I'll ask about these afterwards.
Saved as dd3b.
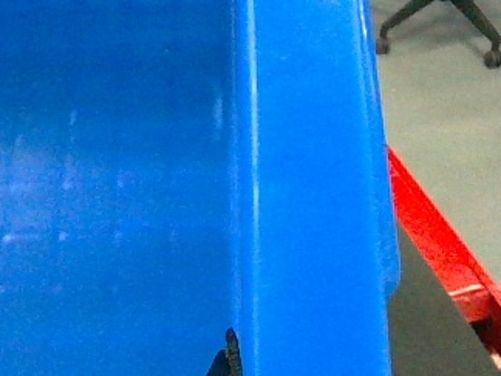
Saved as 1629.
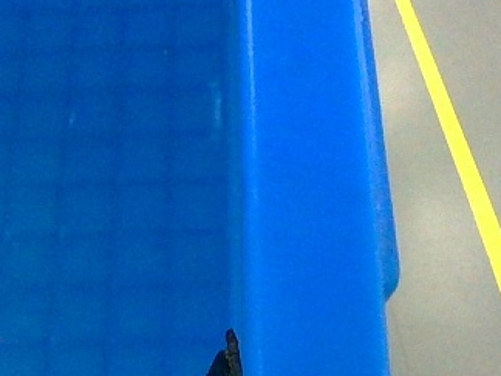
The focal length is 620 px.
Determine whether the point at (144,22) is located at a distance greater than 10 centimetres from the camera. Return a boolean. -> True
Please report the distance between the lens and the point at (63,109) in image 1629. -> Depth: 25.4 centimetres.
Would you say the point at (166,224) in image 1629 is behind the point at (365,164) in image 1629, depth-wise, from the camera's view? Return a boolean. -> True
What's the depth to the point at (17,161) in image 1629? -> Looks like 24.5 centimetres.
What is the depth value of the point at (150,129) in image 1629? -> 25.1 centimetres.
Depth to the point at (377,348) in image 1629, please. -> It's roughly 6.7 centimetres from the lens.
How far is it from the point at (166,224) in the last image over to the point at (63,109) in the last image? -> Roughly 6.8 centimetres.
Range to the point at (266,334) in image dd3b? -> Looks like 6.6 centimetres.
